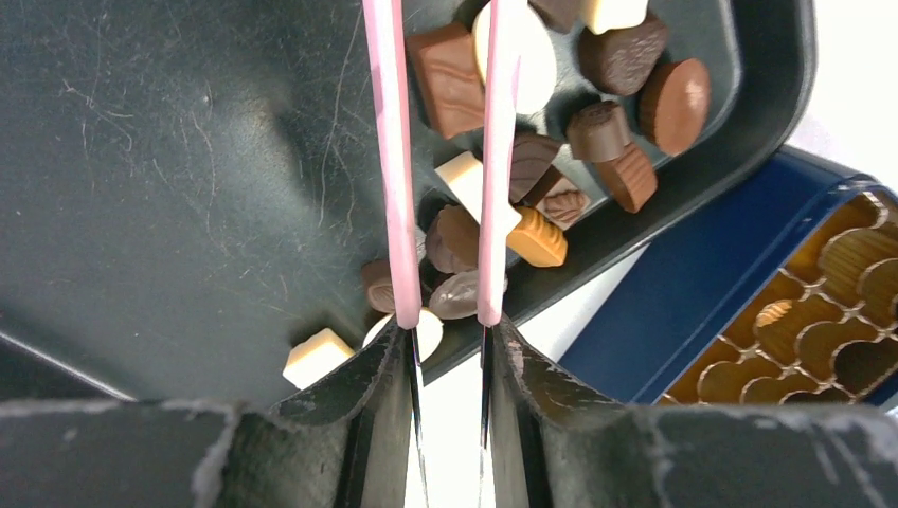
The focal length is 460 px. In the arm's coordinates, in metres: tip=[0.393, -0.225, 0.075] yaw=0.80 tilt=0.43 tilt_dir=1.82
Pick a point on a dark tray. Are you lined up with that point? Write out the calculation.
Dark tray: at (192, 198)
Where the gripper would land: (424, 246)
Error right in the picture ≈ -0.085 m
Error up in the picture ≈ 0.025 m
Picture right, in the arm's axes = (cos(yaw), sin(yaw)) = (cos(0.80), sin(0.80)) = (0.697, 0.717)
Picture up, in the arm's axes = (-sin(yaw), cos(yaw)) = (-0.717, 0.697)
Move = error right · picture right + error up · picture up = -0.085 · (0.697, 0.717) + 0.025 · (-0.717, 0.697) = (-0.077, -0.044) m
New position = tip + move = (0.393, -0.225) + (-0.077, -0.044) = (0.316, -0.269) m
Length of the move = √((-0.077)² + (-0.044)²) = 0.089 m
Lined up (within 0.02 m)? 0.089 ≥ 0.02, so no
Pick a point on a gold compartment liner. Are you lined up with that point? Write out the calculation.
Gold compartment liner: at (824, 338)
Where the gripper would land: (424, 246)
Error right in the picture ≈ 0.236 m
Error up in the picture ≈ -0.088 m
Picture right, in the arm's axes = (cos(yaw), sin(yaw)) = (cos(0.80), sin(0.80)) = (0.697, 0.717)
Picture up, in the arm's axes = (-sin(yaw), cos(yaw)) = (-0.717, 0.697)
Move = error right · picture right + error up · picture up = 0.236 · (0.697, 0.717) + (-0.088) · (-0.717, 0.697) = (0.228, 0.108) m
New position = tip + move = (0.393, -0.225) + (0.228, 0.108) = (0.621, -0.117) m
Length of the move = √(0.228² + 0.108²) = 0.252 m
Lined up (within 0.02 m)? 0.252 ≥ 0.02, so no
